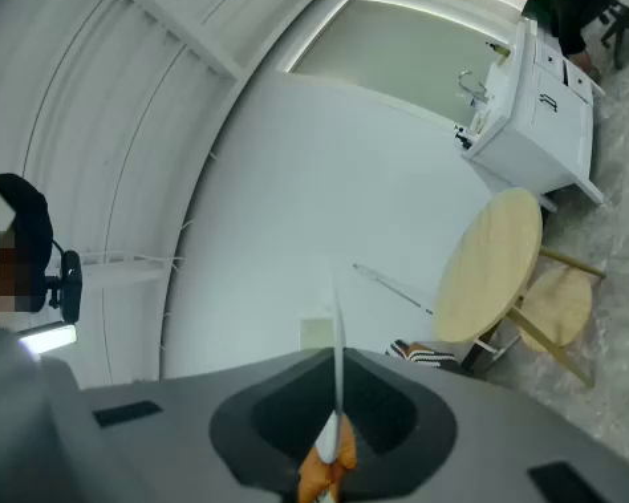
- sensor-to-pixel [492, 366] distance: 89.4 centimetres
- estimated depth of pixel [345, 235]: 133.5 centimetres
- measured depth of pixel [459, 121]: 105.2 centimetres
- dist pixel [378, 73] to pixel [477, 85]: 75.5 centimetres
